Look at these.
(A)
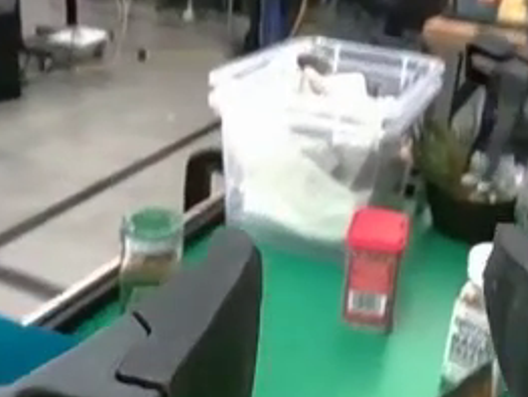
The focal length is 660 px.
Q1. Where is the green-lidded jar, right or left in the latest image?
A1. left

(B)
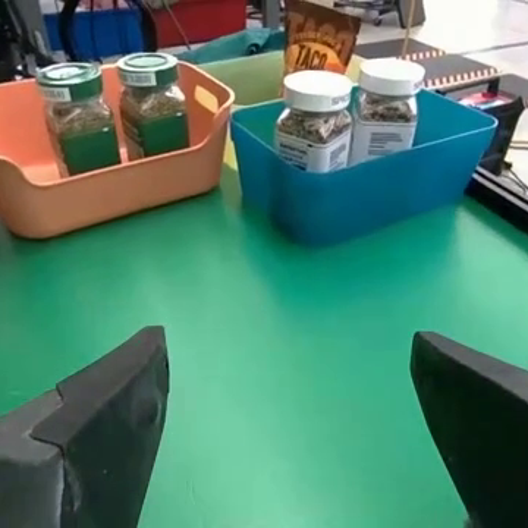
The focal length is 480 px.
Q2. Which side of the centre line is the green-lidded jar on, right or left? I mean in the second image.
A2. left

